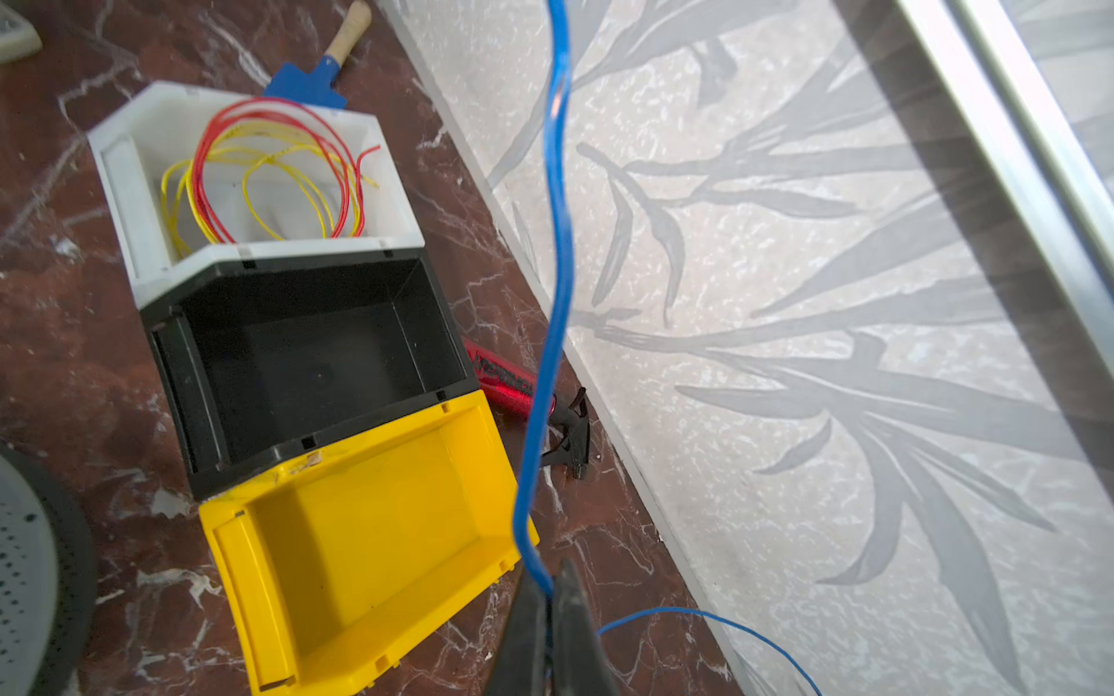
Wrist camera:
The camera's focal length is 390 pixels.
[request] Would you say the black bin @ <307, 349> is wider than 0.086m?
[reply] Yes
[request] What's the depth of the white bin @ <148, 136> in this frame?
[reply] Approximately 0.267m
